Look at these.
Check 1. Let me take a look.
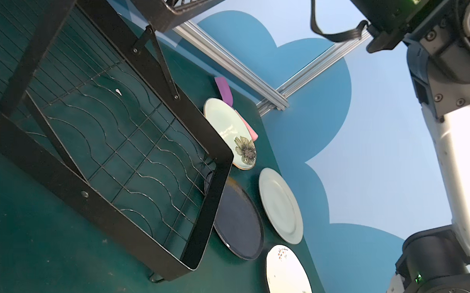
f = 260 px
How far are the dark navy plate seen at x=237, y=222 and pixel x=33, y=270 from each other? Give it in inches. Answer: 14.4
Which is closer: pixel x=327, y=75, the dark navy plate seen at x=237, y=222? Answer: dark navy plate seen at x=237, y=222
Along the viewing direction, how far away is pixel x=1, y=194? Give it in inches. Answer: 10.6
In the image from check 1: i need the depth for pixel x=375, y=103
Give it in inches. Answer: 32.5
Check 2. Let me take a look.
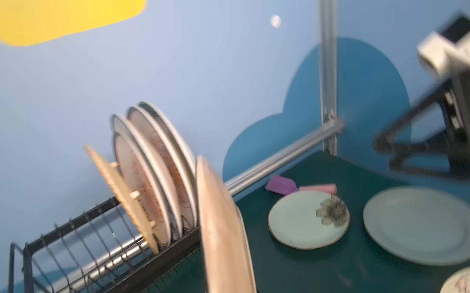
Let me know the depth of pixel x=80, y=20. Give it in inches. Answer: 19.5
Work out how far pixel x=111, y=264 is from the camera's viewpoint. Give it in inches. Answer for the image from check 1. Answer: 12.3
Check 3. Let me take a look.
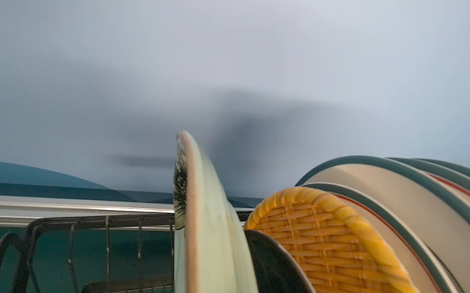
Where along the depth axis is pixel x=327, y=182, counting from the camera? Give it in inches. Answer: 6.8
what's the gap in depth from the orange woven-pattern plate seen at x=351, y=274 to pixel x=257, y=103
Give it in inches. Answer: 7.4
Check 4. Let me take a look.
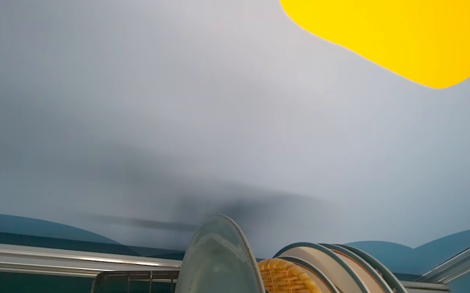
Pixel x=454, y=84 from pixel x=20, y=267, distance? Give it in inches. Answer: 25.4
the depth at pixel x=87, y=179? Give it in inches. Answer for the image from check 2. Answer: 22.2
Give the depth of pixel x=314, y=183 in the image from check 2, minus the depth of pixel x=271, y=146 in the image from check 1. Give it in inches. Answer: -10.2
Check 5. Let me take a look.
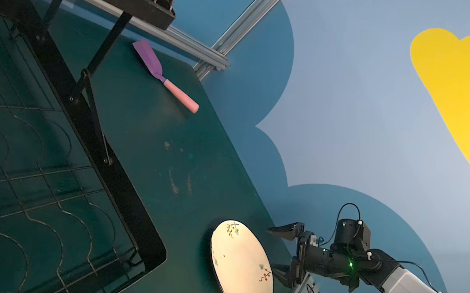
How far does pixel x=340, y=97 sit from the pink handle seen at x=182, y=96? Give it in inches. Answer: 17.4
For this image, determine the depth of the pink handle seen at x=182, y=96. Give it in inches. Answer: 27.8
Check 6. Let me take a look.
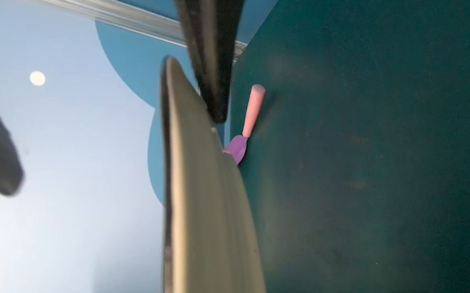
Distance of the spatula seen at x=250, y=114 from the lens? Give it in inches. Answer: 20.2
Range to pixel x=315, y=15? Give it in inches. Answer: 15.5
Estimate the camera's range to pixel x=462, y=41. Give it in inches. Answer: 8.2
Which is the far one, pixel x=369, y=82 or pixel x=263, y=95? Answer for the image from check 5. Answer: pixel x=263, y=95
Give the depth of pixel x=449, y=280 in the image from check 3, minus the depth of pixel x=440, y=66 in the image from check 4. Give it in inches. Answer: -8.0
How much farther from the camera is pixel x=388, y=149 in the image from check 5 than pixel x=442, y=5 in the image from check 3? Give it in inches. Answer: 18.1
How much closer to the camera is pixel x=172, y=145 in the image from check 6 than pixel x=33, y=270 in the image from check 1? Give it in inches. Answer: 7.2
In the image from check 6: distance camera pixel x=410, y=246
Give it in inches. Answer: 8.2
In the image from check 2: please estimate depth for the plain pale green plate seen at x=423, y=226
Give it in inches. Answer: 21.1
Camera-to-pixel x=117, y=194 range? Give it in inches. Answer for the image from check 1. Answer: 14.2
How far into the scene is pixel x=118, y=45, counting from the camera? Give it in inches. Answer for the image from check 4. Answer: 10.2
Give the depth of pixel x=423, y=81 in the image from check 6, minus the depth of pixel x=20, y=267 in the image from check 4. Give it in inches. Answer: -6.2
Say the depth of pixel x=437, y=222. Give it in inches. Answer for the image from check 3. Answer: 4.4
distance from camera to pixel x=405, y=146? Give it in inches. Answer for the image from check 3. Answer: 15.0
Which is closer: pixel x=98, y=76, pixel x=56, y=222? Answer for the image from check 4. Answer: pixel x=98, y=76
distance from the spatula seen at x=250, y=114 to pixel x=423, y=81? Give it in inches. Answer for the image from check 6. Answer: 12.3
